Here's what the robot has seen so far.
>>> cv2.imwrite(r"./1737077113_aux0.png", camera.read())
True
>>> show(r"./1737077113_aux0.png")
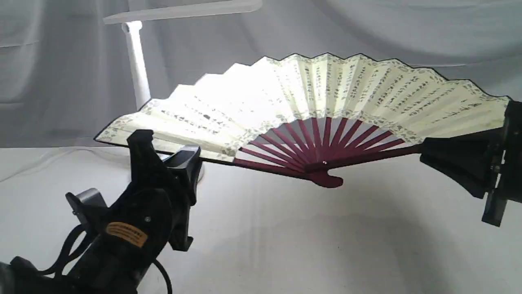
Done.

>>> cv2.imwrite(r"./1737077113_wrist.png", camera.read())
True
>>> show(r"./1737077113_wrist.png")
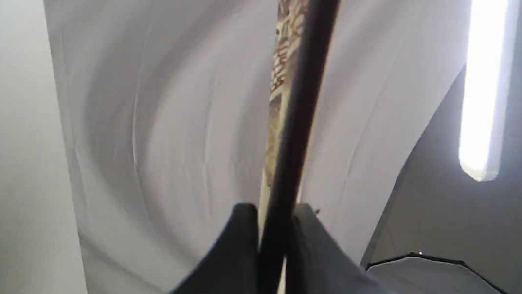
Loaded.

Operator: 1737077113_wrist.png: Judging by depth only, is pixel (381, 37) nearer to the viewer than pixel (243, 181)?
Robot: yep
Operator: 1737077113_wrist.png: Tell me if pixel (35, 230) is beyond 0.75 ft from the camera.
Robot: yep
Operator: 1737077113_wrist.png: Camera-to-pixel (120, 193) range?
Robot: Looks like 5.3 ft.
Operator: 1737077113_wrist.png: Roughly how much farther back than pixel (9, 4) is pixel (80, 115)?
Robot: 3.6 ft behind.
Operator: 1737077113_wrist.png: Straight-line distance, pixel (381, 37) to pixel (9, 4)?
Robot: About 3.8 ft.
